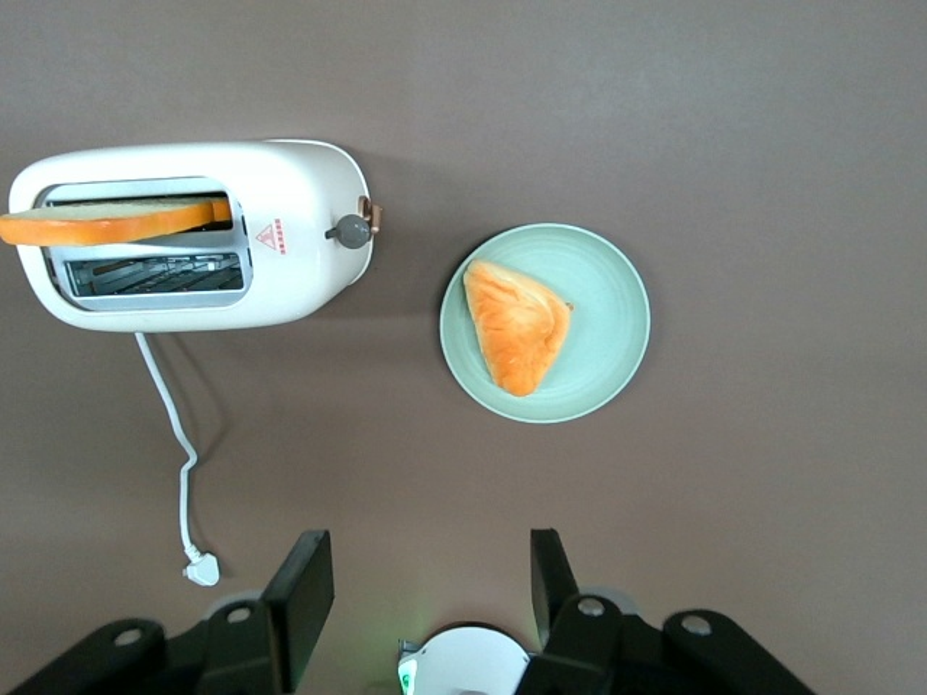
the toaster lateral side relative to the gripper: Left.
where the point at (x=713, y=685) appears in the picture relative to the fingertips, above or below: Below.
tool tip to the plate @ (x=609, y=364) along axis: 404 mm.
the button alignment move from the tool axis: Left: 74 mm and up: 106 mm.
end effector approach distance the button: 256 mm.
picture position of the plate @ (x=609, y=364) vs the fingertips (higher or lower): Higher.
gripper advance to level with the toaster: 249 mm.
